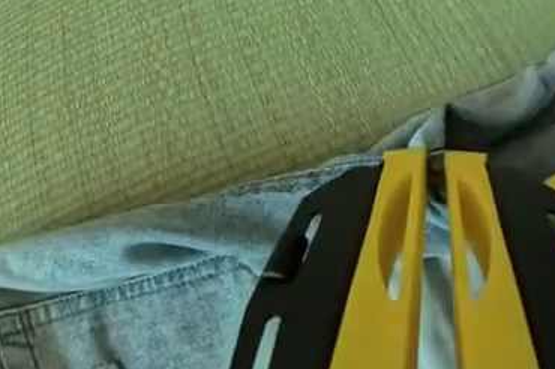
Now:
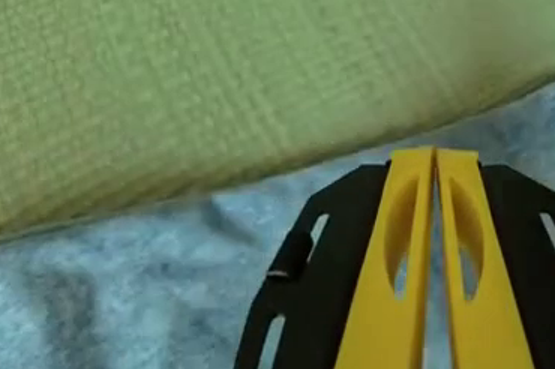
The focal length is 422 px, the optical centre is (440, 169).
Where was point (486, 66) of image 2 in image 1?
out of view
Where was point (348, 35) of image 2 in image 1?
out of view
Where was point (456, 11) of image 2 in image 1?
out of view
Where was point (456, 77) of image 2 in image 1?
out of view
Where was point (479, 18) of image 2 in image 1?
out of view
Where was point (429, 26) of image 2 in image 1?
out of view
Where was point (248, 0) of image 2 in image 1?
out of view
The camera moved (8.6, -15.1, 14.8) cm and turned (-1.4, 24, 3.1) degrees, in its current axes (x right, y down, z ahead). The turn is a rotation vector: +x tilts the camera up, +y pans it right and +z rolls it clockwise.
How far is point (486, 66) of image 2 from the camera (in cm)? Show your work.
In image 1: out of view, so can't triangulate
Estimated depth ≈ 33.1 cm
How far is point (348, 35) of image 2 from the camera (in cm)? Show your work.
In image 1: out of view, so can't triangulate
Estimated depth ≈ 26.4 cm
